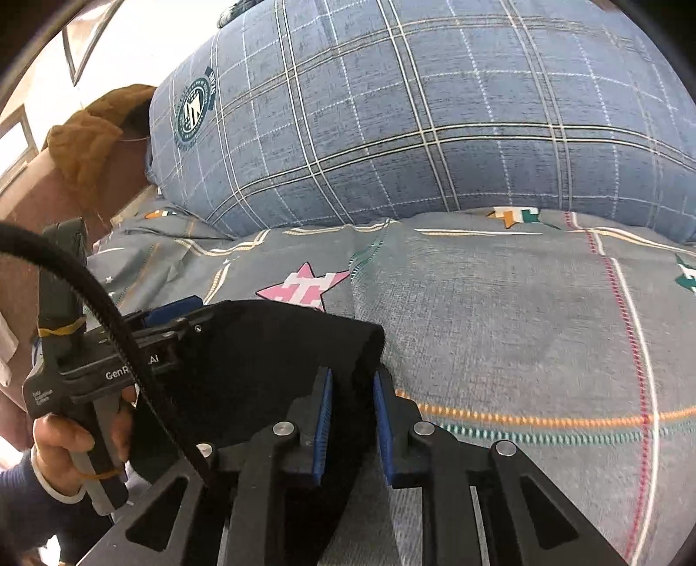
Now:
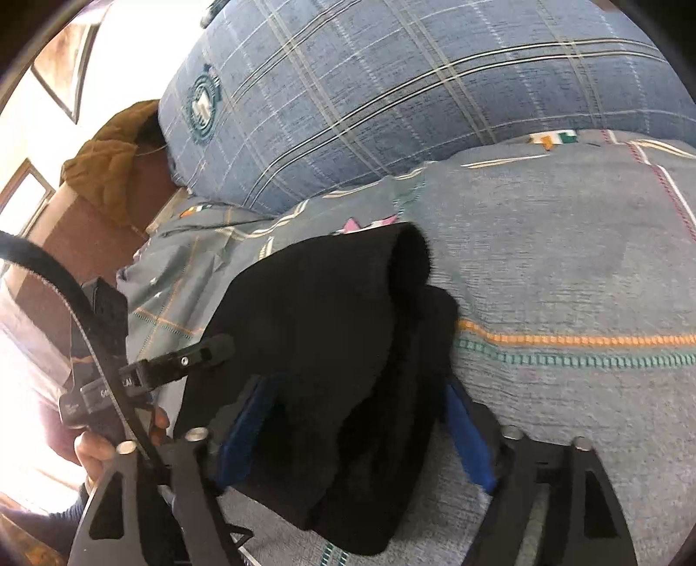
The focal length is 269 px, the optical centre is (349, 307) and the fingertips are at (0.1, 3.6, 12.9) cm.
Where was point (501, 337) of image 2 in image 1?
[423, 406]
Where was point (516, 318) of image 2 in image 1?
[439, 392]
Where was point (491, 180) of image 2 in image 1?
[445, 255]
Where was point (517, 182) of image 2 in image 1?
[469, 262]
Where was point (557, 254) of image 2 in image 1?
[488, 338]
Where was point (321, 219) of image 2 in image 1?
[278, 255]
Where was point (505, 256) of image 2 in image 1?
[440, 333]
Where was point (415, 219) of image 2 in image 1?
[366, 282]
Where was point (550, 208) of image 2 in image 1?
[494, 292]
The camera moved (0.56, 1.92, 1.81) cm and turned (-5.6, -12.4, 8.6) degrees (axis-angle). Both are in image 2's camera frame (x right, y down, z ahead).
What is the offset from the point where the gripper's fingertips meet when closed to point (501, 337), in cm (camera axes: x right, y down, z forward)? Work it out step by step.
In image 1: (423, 406)
Lens distortion: too large to triangulate
Estimated depth ≈ 11.3 cm
Right of the camera ≈ 7.2 cm
Down from the camera ≈ 1.4 cm
Offset = (right, down, depth) - fingertips = (7.2, 1.4, 11.3) - (0.1, 3.6, 12.9) = (7.1, -2.2, -1.6) cm
If I closed now, would that point be between the fingertips? no
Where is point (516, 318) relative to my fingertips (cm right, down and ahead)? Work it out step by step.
In image 1: (439, 392)
Lens distortion: too large to triangulate
Estimated depth ≈ 11.3 cm
Right of the camera ≈ 8.1 cm
Down from the camera ≈ 0.5 cm
Offset = (right, down, depth) - fingertips = (8.1, 0.5, 11.3) - (0.1, 3.6, 12.9) = (8.0, -3.1, -1.6) cm
If I closed now, would that point be between the fingertips? no
